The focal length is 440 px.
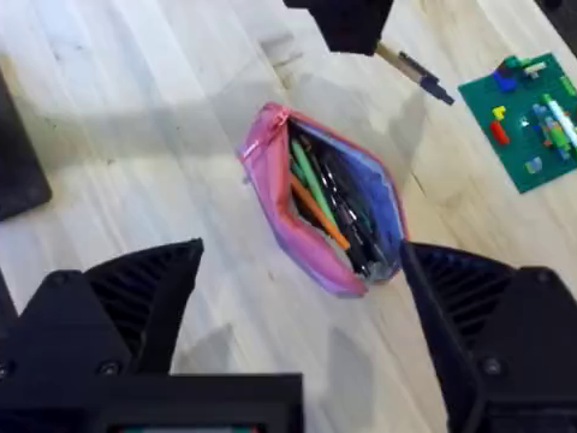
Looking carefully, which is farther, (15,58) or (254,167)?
(15,58)

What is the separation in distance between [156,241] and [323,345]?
20.9cm

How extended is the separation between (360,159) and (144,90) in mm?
270

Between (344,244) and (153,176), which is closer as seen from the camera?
(344,244)

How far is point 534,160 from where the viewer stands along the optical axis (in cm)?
53.6

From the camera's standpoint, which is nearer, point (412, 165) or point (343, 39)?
point (343, 39)

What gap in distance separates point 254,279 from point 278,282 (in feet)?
0.09

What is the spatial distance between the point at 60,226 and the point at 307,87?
0.32 meters

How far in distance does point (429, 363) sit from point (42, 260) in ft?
1.37

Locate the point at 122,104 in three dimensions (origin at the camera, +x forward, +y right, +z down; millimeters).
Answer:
(510, -192, -130)

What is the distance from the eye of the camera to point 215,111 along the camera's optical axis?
52.2cm

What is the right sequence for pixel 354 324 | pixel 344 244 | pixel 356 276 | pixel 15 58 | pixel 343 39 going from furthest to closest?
pixel 15 58 > pixel 354 324 > pixel 344 244 > pixel 356 276 > pixel 343 39

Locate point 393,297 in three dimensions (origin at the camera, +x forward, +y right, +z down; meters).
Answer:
(0.487, 0.117, 0.090)

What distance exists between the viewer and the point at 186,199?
0.49 metres

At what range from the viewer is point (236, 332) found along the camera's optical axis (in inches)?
18.05

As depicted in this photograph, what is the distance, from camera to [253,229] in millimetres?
489

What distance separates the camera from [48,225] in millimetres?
465

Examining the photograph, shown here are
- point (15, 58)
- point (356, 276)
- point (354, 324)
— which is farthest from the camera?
point (15, 58)

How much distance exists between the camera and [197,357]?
0.45 meters

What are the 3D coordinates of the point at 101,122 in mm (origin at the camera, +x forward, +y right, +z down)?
(501, -211, -107)

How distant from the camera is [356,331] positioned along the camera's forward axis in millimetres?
473

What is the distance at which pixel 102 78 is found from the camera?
0.52m
